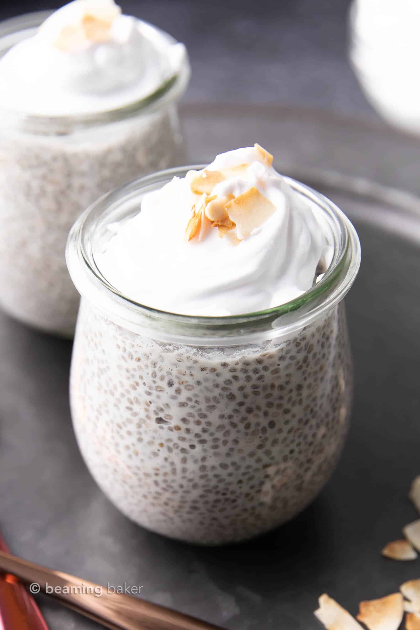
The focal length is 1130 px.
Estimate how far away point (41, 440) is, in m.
0.36
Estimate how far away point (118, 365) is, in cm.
28.3
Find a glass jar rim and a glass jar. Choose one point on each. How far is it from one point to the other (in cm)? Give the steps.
Glass jar rim: at (207, 323), depth ≈ 26.3 cm
Glass jar: at (208, 390), depth ≈ 27.4 cm
Gap in the image plane ≈ 1.6 cm
Depth gap = 27.4 - 26.3 = 1.1 cm
Total distance = sqrt(gap in the image plane^2 + depth gap^2) = sqrt(1.6^2 + 1.1^2) = 1.9 cm
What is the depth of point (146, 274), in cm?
27.7
